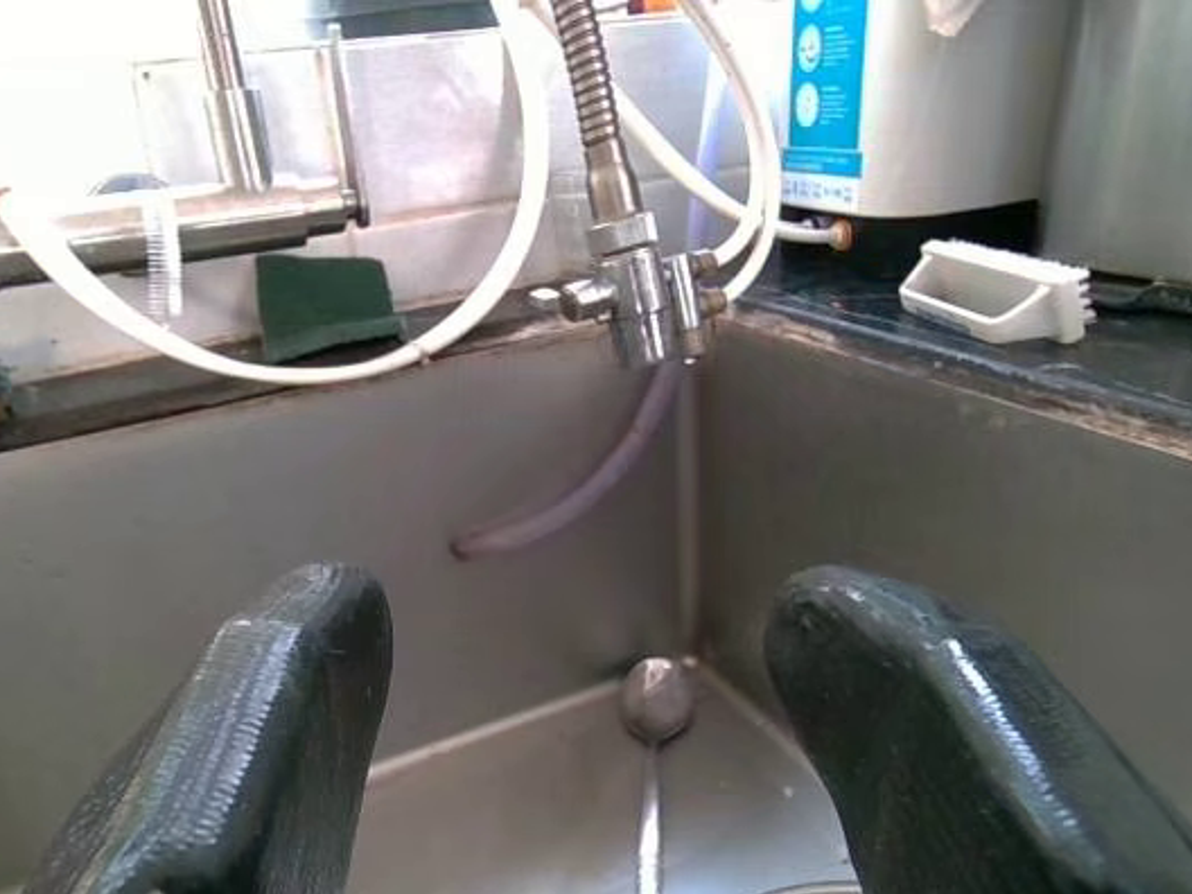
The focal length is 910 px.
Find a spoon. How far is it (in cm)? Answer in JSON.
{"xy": [660, 687], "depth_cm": 49.7}
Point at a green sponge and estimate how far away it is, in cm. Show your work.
Location: (319, 305)
Edges: (261, 310), (388, 293)
Size in pixels = sqrt((388 - 261)**2 + (310 - 293)**2) = 128 px
True size ~ 5.9 cm
Distance = focal length * true size / size in pixels = 910 * 5.9 / 128 = 41.9 cm
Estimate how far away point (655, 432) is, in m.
0.470
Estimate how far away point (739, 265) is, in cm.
35.7
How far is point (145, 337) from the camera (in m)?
0.349
